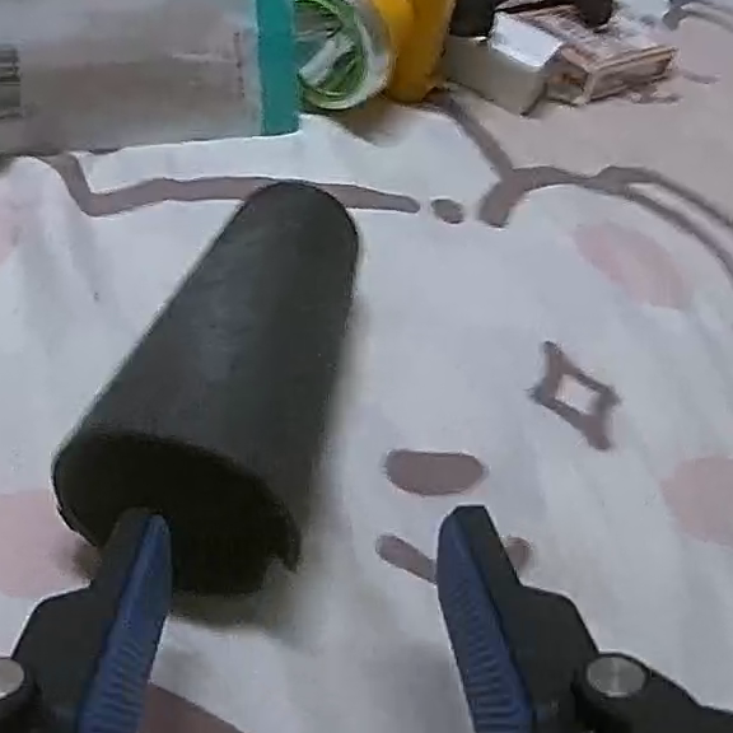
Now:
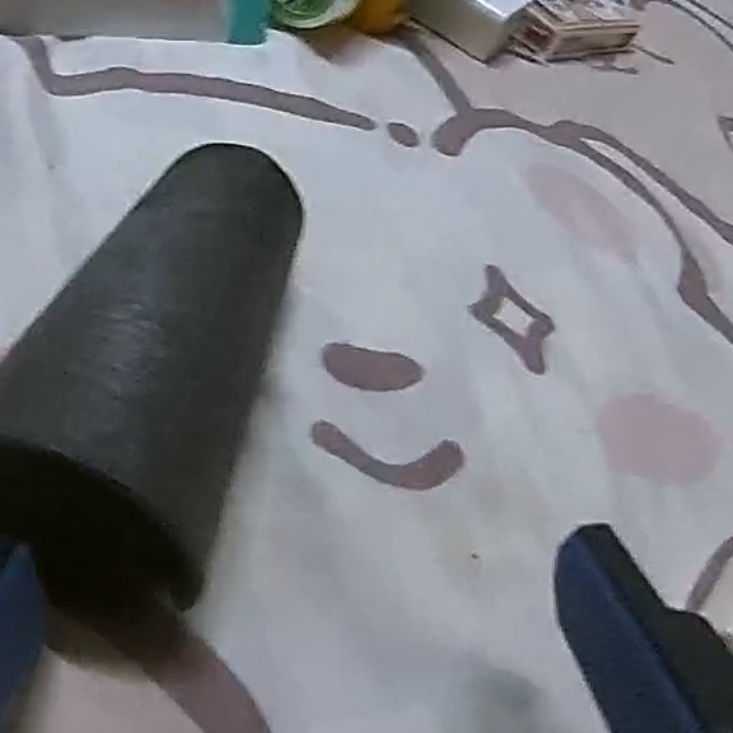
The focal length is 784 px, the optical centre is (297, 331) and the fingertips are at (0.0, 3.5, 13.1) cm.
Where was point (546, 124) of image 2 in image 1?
[592, 173]
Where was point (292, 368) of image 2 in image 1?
[356, 482]
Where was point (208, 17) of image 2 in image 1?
[238, 111]
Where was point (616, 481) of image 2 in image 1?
[687, 550]
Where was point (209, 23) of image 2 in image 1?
[240, 117]
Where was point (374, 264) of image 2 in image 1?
[431, 358]
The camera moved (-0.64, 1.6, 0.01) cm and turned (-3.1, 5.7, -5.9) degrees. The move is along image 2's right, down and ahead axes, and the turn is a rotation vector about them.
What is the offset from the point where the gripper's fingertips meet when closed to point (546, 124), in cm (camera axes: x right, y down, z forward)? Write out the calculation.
Same point in image 1: (592, 173)
Lens distortion: too large to triangulate
Depth by eye: about 29.7 cm
Right of the camera: about 10.0 cm
Down from the camera: about -8.4 cm
From the fingertips = (right, down, depth) - fingertips = (10.0, -8.4, 29.7) - (0.0, 3.5, 13.1) = (10.0, -11.9, 16.6) cm
Between the fingers? no
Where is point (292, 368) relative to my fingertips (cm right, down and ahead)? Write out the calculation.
Same point in image 1: (356, 482)
Lens distortion: small
Without the rotation = (356, 482) rotated by (3.1, -5.7, 5.9) degrees = (264, 439)
Parallax in y = 439 - 368 = 71 px
Pixels from centre = 439 - 331 = 108 px
Depth = (focal length * move down - pixels from centre * move ahead) / parallax = (784 * 1.6 - 108 * 0.01) / 71 = (1254.4 - 1.08) / 71 = 1253.32 / 71 = 17.7 cm
Right of the camera = (x - centre x) * depth / focal length = (292 - 297) * 17.7 / 784 = -0.1 cm
Down from the camera = (y - centre y) * depth / focal length = (368 - 331) * 17.7 / 784 = 0.8 cm
From the fingertips = (right, down, depth) - fingertips = (-0.1, 0.8, 17.7) - (0.0, 3.5, 13.1) = (-0.1, -2.7, 4.6) cm
Between the fingers? no
